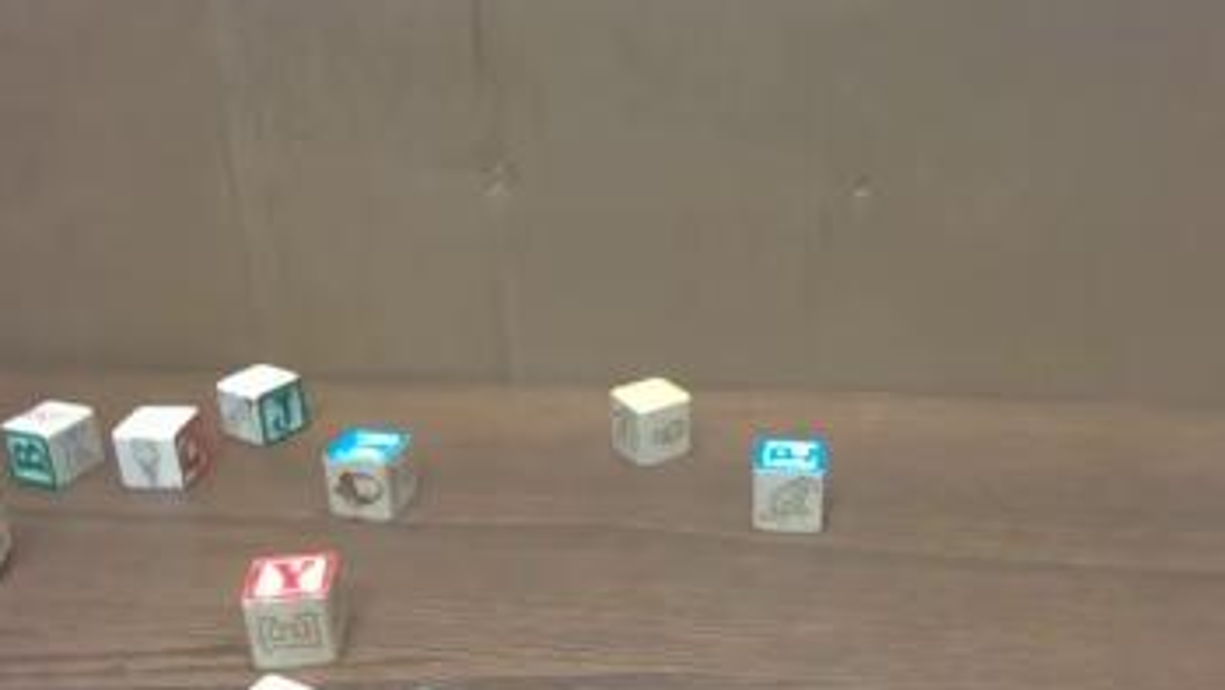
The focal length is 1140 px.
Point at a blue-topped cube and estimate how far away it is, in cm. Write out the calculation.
Location: (365, 464)
Endpoints: (371, 429), (371, 520)
Size in the image = 520 - 429 = 91 px
True size ~ 4.1 cm
Depth = focal length * true size / size in the image = 1140 * 4.1 / 91 = 51.4 cm
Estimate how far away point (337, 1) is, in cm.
57.4
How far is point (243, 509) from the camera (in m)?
0.524
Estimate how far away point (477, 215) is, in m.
0.616
